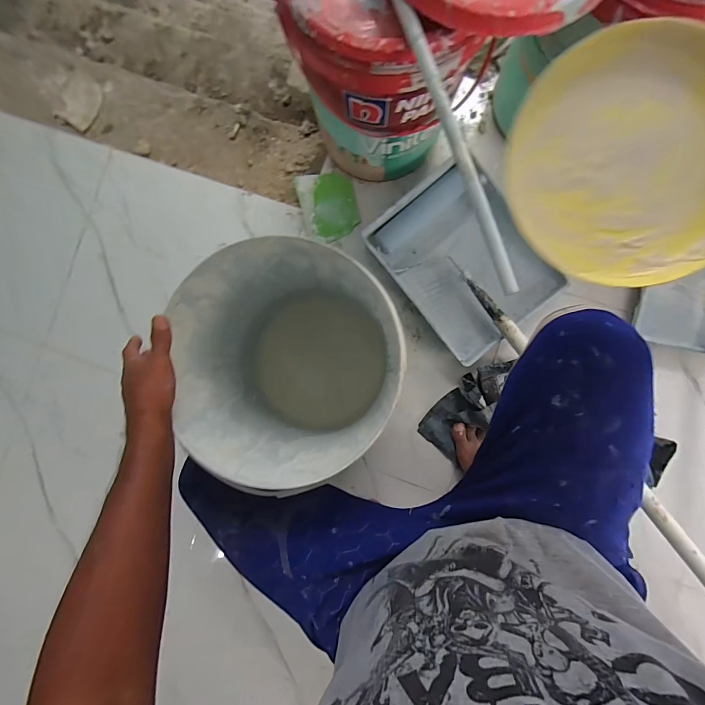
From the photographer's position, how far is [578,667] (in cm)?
21.3

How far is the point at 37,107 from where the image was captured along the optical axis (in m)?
0.943

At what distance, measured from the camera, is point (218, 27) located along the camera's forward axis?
48.34 inches

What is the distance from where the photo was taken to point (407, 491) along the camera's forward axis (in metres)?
0.759

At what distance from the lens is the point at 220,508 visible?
51.9cm

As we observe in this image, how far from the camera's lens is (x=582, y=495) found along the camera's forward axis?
387 mm

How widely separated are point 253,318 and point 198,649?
0.765 meters

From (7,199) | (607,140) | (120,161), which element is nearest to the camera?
(607,140)

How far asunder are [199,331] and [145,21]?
1.130m

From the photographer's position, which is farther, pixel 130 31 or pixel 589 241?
pixel 130 31

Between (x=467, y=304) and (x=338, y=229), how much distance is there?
33.0 centimetres

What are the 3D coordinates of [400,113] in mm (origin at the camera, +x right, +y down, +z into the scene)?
(74, -371, 552)

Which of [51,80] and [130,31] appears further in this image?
[130,31]

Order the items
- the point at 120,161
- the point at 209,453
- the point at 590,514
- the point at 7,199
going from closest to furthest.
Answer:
1. the point at 590,514
2. the point at 209,453
3. the point at 120,161
4. the point at 7,199

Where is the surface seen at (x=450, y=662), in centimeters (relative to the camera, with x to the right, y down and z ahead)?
(6.4, 20.2, 23.2)

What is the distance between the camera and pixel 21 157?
977mm

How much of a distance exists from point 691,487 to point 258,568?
2.758 ft

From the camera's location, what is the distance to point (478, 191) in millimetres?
406

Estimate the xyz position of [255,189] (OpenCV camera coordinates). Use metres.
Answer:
(-0.235, -0.396, 0.865)

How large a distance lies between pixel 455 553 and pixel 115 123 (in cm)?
116.5

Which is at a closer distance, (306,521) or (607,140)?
(607,140)

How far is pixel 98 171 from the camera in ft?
2.750

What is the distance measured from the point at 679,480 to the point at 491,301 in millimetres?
539
